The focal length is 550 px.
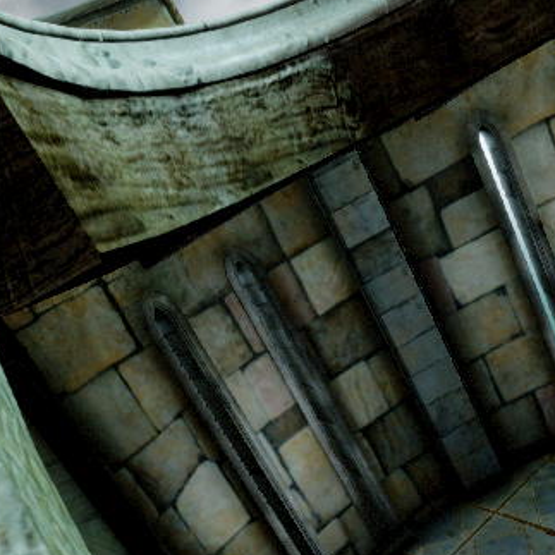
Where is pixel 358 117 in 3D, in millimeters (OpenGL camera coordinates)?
(373, 691, -2644)

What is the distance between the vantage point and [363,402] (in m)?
5.61

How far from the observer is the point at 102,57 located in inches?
77.0

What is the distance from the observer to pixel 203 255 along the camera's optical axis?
519 centimetres

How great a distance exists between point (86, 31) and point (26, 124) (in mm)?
799

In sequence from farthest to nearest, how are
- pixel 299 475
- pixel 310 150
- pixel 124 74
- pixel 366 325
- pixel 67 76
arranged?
pixel 366 325 → pixel 299 475 → pixel 310 150 → pixel 124 74 → pixel 67 76

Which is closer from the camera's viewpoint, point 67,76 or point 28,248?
point 28,248

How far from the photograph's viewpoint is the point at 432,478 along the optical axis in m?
5.78

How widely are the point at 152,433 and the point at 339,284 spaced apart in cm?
232

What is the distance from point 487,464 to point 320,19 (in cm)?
489

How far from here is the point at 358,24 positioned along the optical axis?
2630mm

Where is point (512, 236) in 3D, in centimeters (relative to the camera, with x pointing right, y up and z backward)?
(237, 38, -557)

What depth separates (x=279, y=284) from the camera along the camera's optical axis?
17.8 ft

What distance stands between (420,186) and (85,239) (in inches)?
188

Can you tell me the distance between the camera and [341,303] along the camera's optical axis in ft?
18.3

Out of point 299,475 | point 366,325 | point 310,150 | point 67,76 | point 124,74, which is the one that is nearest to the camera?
point 67,76

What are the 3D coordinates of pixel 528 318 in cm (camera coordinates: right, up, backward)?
(266, -45, -569)

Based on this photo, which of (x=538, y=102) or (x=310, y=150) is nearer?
(x=310, y=150)

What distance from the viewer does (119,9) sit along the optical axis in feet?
16.8

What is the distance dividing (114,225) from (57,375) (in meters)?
3.29

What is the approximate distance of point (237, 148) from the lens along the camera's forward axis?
7.32ft

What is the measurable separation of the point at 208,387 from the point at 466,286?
2.83m

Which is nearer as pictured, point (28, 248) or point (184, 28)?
point (28, 248)
